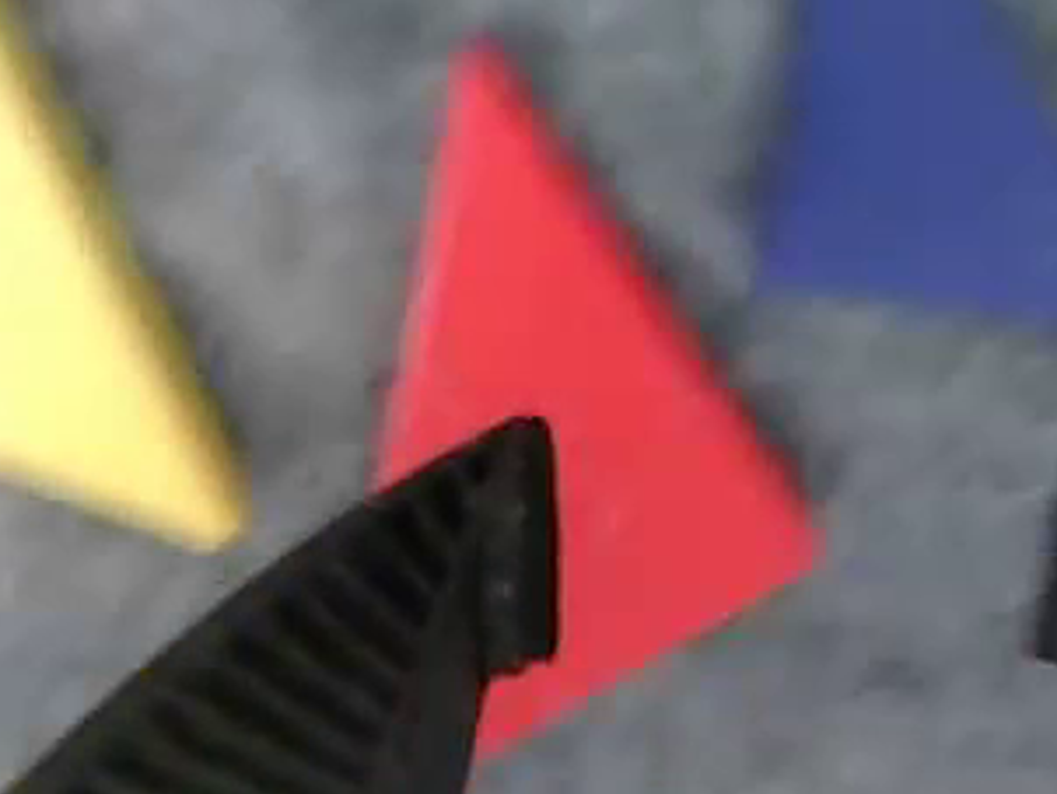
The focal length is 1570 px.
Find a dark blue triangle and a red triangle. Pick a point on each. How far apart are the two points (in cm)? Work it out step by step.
Dark blue triangle: pixel (929, 183), depth ≈ 16.0 cm
Red triangle: pixel (540, 316), depth ≈ 16.3 cm
Gap across the image ≈ 4.2 cm
Depth gap = 16.3 - 16.0 = 0.3 cm
Total distance = √(gap across the image² + depth gap²) = √(4.2² + 0.3²) = 4.2 cm
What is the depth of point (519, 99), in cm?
15.9
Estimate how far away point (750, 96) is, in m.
0.165
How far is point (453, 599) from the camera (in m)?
0.106
